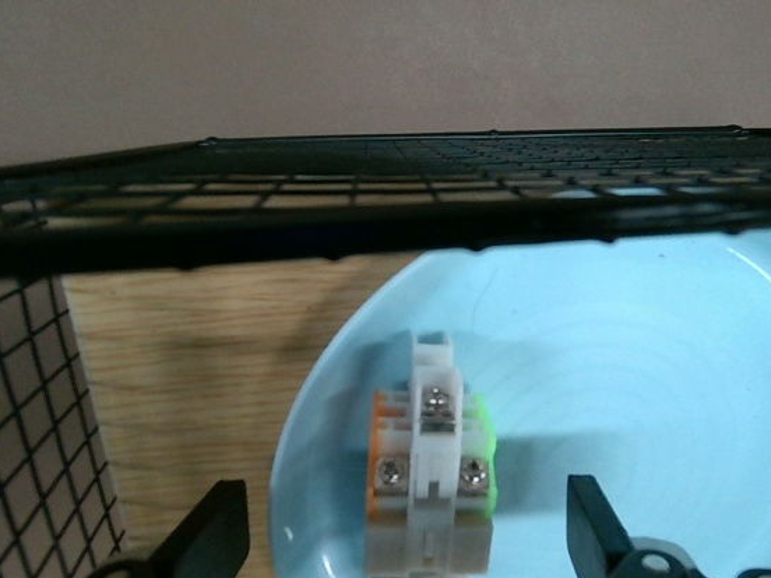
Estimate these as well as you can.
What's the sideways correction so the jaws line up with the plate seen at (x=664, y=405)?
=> right by 7.8 cm
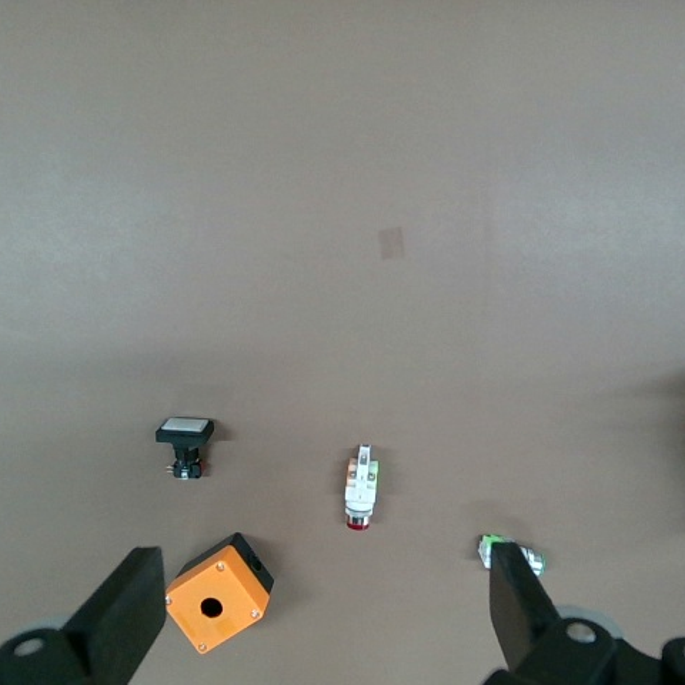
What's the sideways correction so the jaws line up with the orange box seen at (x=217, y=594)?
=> left by 13.3 cm
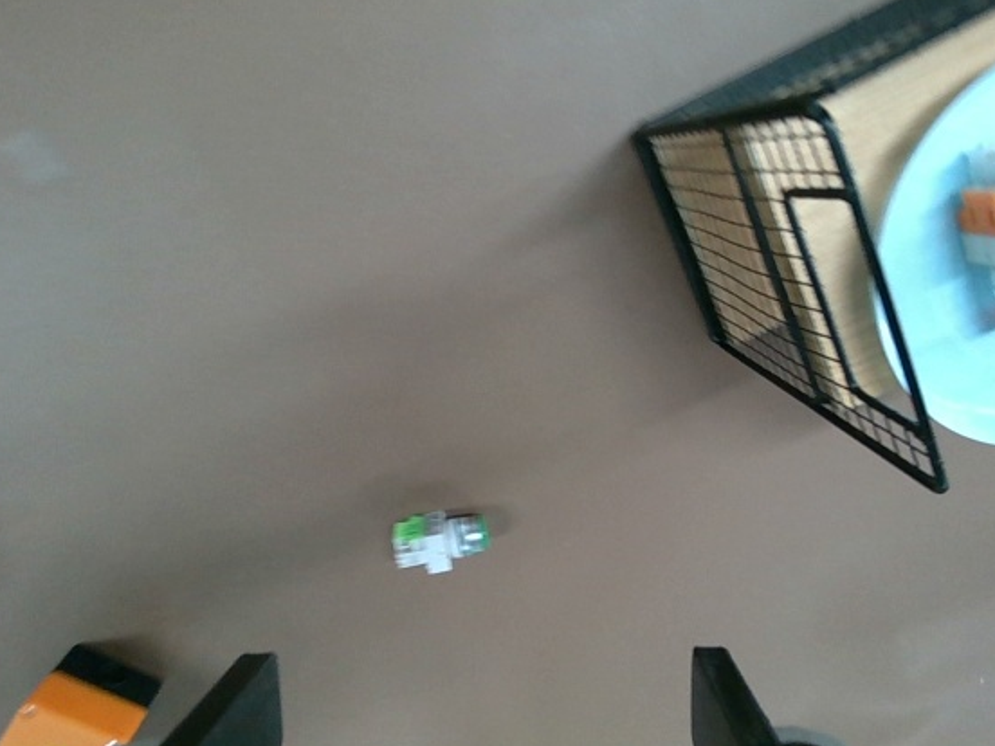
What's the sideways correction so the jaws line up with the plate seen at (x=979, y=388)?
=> right by 22.8 cm
